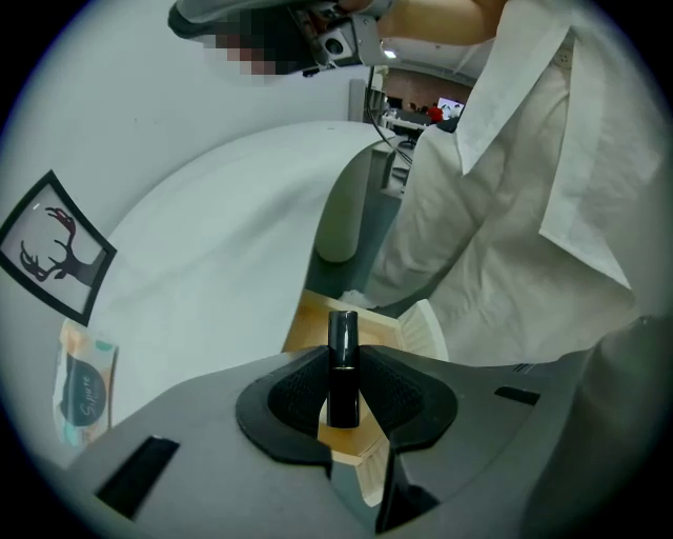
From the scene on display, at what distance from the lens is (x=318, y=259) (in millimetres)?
1075

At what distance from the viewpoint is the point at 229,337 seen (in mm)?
103

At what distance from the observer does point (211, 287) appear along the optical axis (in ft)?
0.41

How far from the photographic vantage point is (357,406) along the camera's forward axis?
0.292ft

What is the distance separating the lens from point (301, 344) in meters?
0.31

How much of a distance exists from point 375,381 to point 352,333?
0.04m

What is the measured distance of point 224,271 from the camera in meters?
0.14

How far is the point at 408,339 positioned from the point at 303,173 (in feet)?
1.05

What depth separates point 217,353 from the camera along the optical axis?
9.5 centimetres

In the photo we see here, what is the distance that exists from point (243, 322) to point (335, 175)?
0.819 ft

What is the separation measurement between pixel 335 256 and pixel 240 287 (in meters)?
0.86

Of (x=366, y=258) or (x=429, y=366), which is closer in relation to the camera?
(x=429, y=366)

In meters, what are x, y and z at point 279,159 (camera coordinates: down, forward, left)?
(-0.238, 0.291, 0.134)

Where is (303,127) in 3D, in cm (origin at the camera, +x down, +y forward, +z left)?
(-57.4, 50.9, 15.3)

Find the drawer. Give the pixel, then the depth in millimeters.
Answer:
(311, 322), 338 millimeters

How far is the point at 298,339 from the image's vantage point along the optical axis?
0.32 metres

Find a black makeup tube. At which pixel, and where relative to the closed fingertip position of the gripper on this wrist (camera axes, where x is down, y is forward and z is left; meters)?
[344, 372], offset (0.016, -0.013, 0.006)

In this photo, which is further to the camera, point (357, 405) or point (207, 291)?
point (207, 291)

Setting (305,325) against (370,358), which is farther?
(305,325)
